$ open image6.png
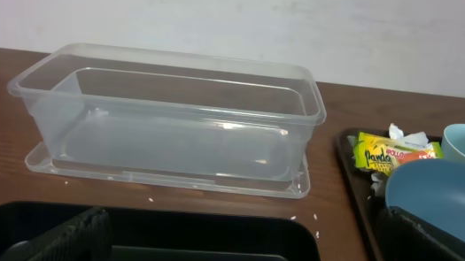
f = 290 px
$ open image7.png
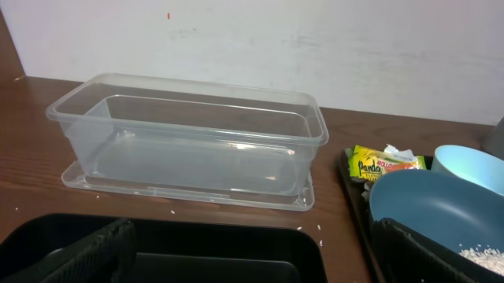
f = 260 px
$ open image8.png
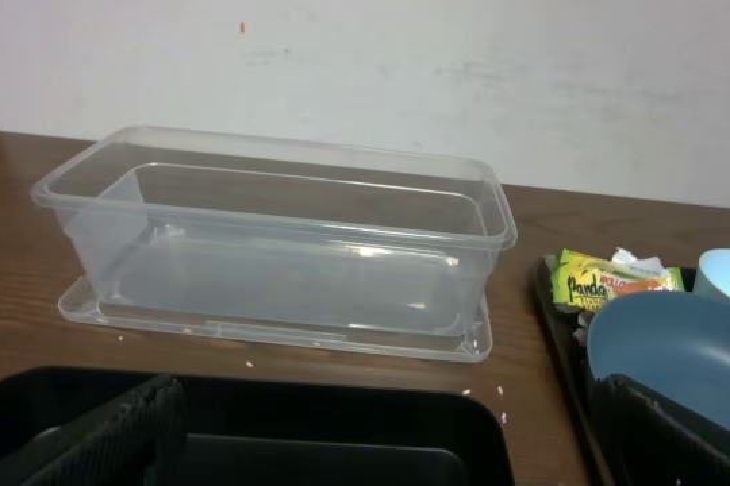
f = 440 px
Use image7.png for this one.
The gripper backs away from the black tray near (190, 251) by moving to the right.
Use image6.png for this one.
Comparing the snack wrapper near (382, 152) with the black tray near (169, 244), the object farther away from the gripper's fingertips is the snack wrapper.
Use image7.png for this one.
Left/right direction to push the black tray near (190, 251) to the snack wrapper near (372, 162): right.
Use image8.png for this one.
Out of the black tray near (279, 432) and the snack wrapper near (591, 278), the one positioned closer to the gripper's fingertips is the black tray.
